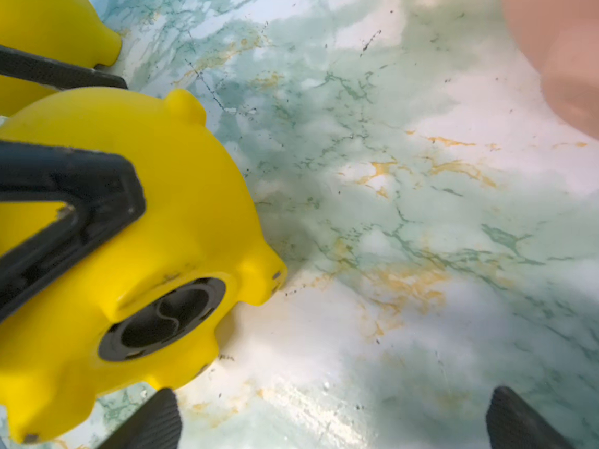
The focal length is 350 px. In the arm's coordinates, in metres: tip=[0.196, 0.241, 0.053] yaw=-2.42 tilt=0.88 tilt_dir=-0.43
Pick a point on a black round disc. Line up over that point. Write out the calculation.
Black round disc: pixel (167, 320)
Where the gripper would land: (377, 385)
Offset right in the image ≈ -0.061 m
Offset up in the image ≈ 0.020 m
Image right, in the arm's axes = (cos(yaw), sin(yaw)) = (cos(-2.42), sin(-2.42)) = (-0.751, -0.661)
Image up, in the arm's axes = (-sin(yaw), cos(yaw)) = (0.661, -0.751)
Move = offset right · image right + offset up · image up = -0.061 · (-0.751, -0.661) + 0.020 · (0.661, -0.751) = (0.059, 0.025) m
New position = tip + move = (0.196, 0.241) + (0.059, 0.025) = (0.255, 0.266) m
Length of the move = √(0.059² + 0.025²) = 0.064 m
Already lined up (within 0.02 m)? 0.064 ≥ 0.02, so no
